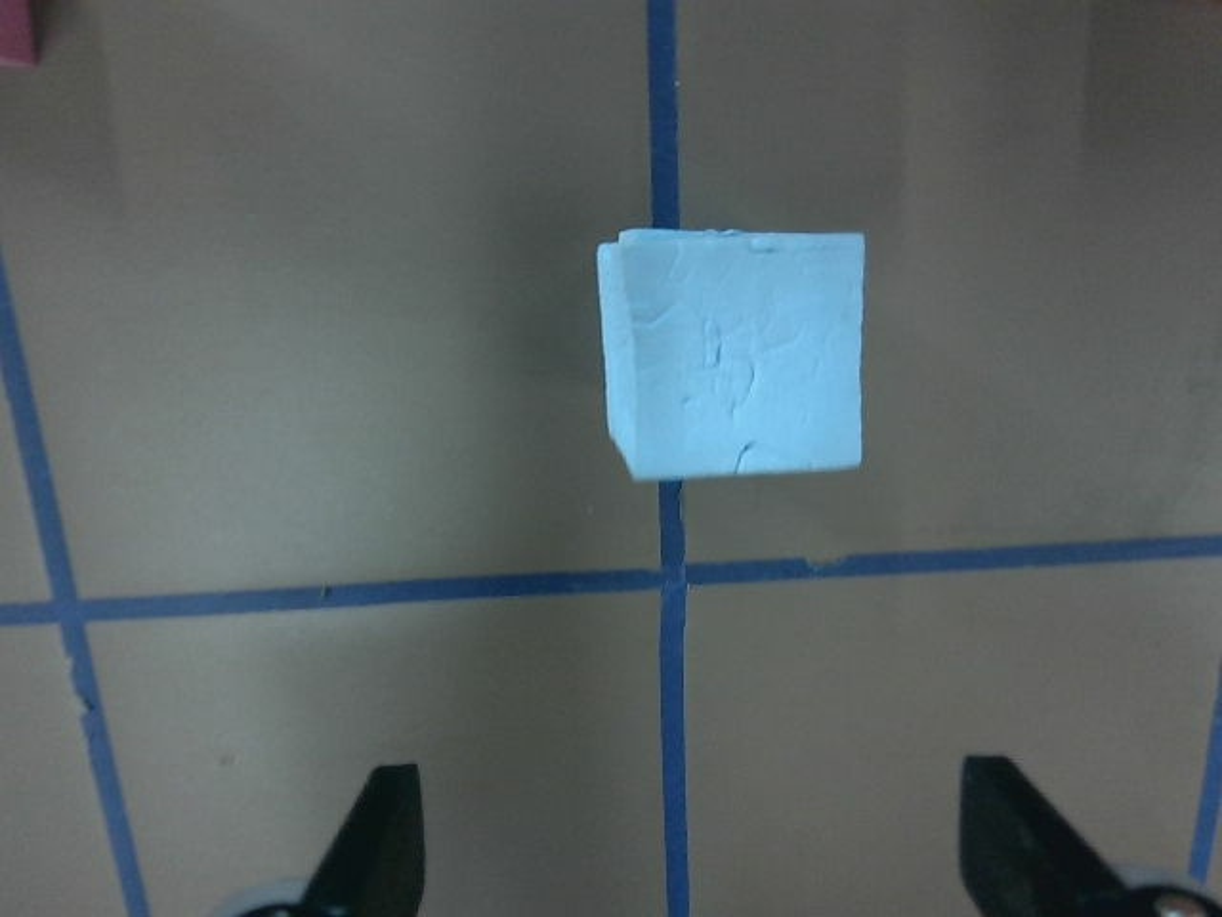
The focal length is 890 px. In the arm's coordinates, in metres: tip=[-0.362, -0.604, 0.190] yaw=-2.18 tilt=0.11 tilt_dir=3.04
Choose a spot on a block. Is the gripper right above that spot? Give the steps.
Block: at (732, 329)
Spot straight below the gripper: (624, 508)
Offset right in the picture ~ 0.021 m
Offset up in the picture ~ 0.077 m
Picture right, in the arm's axes = (cos(yaw), sin(yaw)) = (cos(-2.18), sin(-2.18)) = (-0.572, -0.820)
Picture up, in the arm's axes = (-sin(yaw), cos(yaw)) = (0.820, -0.572)
Move = offset right * picture right + offset up * picture up = 0.021 * (-0.572, -0.820) + 0.077 * (0.820, -0.572) = (0.051, -0.061) m
Target = tip + move = (-0.362, -0.604) + (0.051, -0.061) = (-0.311, -0.665) m
Distance to move = sqrt(0.051**2 + (-0.061)**2) = 0.080 m
Lined up (within 0.02 m)? 0.080 >= 0.02, so no
